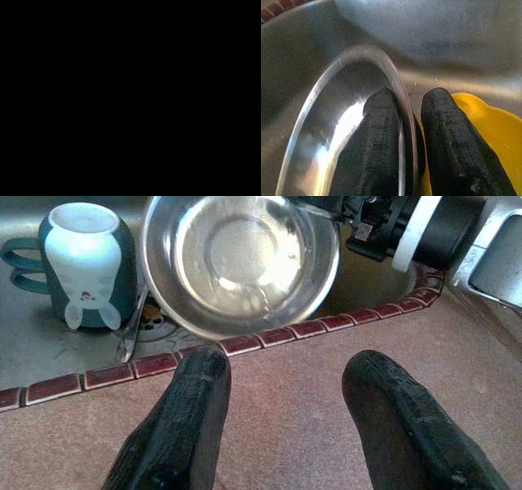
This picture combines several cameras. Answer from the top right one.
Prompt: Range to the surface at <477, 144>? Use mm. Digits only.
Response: 65

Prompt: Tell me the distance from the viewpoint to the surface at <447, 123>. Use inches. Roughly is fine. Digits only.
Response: 3

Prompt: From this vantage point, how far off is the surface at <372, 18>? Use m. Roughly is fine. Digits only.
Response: 0.31

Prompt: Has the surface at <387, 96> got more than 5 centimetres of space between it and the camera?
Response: Yes

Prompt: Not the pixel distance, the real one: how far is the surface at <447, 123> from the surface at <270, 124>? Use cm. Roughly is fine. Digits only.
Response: 34

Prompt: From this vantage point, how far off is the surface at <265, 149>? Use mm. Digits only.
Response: 333

